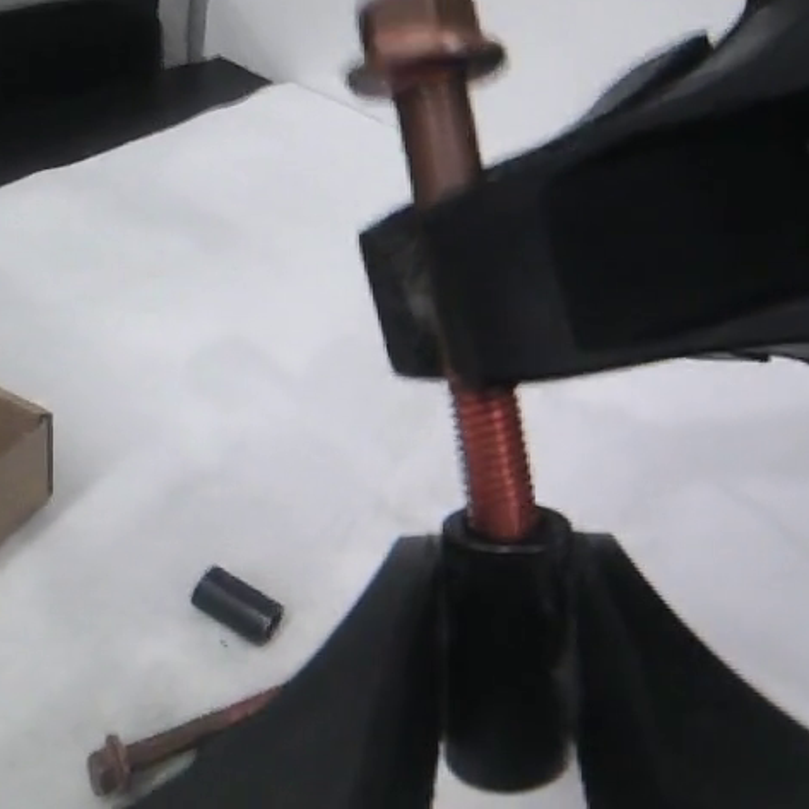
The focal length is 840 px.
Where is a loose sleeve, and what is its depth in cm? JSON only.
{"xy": [235, 604], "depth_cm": 33.5}
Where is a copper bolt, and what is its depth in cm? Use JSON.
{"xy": [431, 91], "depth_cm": 9.5}
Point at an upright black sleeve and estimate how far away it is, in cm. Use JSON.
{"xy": [503, 698], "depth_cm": 10.0}
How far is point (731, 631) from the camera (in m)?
0.413
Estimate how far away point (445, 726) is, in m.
0.105
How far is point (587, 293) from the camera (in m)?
0.095
